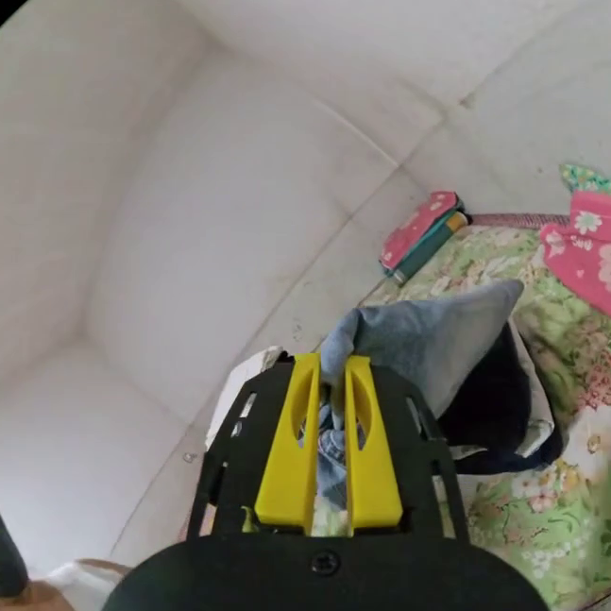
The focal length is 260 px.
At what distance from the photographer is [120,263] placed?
4.965 feet

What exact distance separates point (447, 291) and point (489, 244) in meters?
0.19

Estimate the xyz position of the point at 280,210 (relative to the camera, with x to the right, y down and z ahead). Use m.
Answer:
(-0.123, -0.462, 1.267)

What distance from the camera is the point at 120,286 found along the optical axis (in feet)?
5.11

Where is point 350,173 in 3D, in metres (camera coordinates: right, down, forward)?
(0.195, -0.620, 1.169)

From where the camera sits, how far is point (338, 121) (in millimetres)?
1127

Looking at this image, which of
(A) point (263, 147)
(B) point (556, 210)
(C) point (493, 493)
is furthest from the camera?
(A) point (263, 147)

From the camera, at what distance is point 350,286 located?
128.5 cm

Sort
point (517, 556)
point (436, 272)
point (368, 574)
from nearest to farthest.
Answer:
point (368, 574) → point (517, 556) → point (436, 272)

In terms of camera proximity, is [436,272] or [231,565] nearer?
[231,565]

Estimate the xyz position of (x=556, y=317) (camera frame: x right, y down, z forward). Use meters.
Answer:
(0.387, 0.000, 0.299)

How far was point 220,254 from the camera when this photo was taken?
1.37 meters

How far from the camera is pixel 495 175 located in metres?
0.57

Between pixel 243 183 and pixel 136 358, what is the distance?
53.82 inches

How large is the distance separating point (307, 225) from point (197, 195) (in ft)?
2.00

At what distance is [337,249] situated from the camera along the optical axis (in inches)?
49.51

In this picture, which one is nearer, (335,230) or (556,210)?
(556,210)

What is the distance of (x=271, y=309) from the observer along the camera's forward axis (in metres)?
1.39

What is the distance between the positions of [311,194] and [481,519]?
1296 millimetres

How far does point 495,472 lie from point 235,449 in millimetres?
330

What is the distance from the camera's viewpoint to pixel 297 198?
1.24 m

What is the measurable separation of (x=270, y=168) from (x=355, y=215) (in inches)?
18.53

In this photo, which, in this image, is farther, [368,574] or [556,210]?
[556,210]
